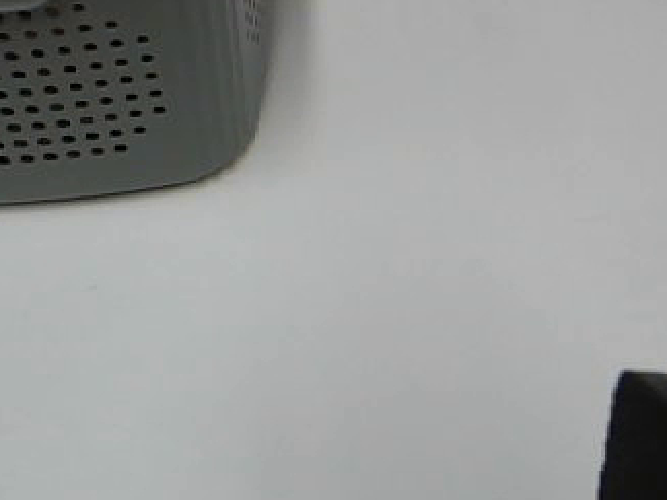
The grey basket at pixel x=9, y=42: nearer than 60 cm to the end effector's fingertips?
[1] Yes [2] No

[1] Yes

